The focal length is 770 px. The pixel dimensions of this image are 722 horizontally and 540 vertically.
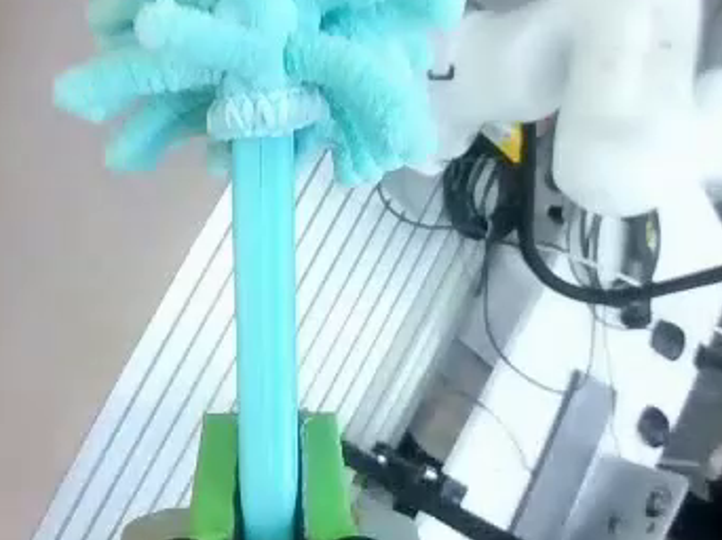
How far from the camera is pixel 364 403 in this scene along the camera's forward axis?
0.988 m

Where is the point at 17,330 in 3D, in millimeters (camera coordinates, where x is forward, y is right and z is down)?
(544, -261, 47)

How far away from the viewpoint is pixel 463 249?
3.443 ft

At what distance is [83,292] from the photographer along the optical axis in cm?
57.4

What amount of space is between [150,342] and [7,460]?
15.6 cm

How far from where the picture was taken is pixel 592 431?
1.160 meters

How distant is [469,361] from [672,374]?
51.0 centimetres

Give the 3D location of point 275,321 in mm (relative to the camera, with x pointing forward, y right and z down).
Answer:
(115, -13, 8)

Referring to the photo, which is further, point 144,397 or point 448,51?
point 448,51

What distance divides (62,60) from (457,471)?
71.4cm

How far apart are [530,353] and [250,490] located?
0.951m

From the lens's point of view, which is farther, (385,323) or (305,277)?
(385,323)

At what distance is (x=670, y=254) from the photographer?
1.203 m

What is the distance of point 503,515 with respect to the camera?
42.19 inches

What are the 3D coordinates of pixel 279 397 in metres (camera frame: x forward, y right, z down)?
(0.116, -0.012, 0.020)

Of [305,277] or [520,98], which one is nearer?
[520,98]

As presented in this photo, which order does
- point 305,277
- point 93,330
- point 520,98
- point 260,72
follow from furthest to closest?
point 305,277, point 520,98, point 93,330, point 260,72

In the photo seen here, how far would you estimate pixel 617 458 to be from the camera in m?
1.185

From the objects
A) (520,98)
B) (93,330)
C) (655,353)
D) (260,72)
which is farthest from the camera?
(655,353)

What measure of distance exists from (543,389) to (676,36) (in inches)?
23.40

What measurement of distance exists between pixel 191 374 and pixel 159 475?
98mm

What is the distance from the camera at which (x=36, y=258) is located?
544mm

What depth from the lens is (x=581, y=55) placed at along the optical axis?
0.625 m
